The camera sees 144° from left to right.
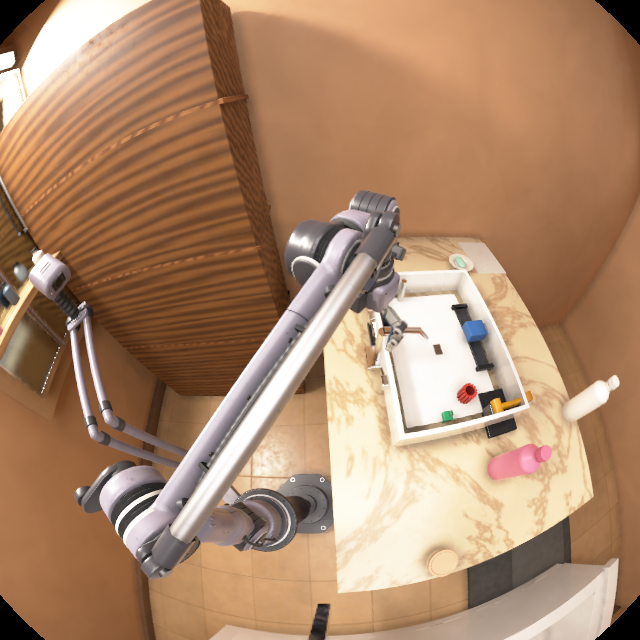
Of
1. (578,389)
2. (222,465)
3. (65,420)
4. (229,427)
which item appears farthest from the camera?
(578,389)

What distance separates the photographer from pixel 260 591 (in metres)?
0.808

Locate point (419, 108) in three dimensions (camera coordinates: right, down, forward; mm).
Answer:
(336, -714, 602)

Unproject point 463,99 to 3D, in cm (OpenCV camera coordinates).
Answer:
(50.0, -76.8, 54.5)

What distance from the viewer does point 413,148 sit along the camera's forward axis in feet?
2.383

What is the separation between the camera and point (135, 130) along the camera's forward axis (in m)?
0.380

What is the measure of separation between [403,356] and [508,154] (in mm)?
947

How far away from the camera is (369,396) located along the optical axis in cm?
62.7

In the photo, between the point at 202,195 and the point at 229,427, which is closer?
the point at 229,427

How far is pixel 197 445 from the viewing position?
147 millimetres

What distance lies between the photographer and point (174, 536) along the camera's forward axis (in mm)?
89

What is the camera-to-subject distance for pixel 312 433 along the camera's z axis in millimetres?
1435

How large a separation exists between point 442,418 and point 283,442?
1.122 m

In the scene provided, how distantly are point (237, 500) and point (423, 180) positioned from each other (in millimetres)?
1202

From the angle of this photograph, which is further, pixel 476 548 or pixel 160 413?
pixel 160 413

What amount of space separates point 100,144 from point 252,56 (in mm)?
511

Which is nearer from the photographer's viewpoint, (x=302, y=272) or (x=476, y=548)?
(x=302, y=272)

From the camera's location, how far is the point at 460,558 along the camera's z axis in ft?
1.091

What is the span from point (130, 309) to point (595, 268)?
3021 mm

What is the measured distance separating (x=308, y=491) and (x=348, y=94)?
5.628 feet

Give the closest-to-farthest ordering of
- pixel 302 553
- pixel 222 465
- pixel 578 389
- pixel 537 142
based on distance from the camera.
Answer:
pixel 222 465, pixel 537 142, pixel 302 553, pixel 578 389

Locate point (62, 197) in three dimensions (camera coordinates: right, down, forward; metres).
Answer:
(-0.828, -0.394, 0.442)

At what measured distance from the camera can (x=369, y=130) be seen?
683mm
